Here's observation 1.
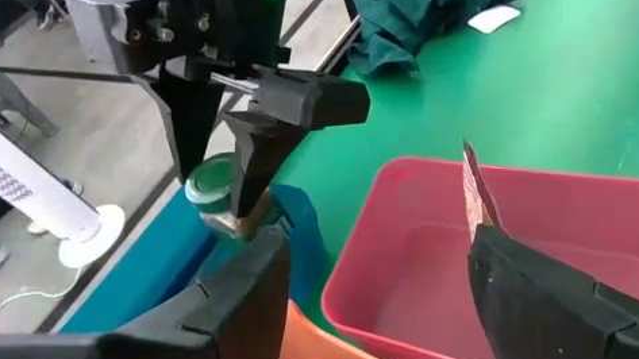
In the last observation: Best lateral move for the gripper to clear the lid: right.
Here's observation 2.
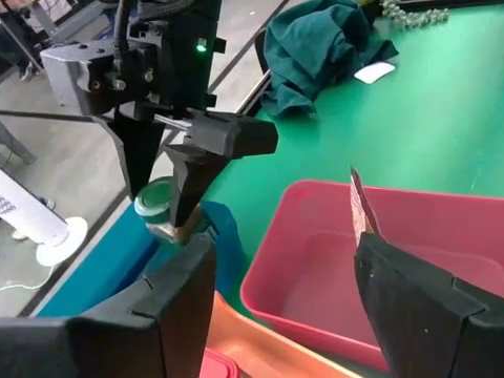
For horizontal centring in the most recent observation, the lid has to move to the right.
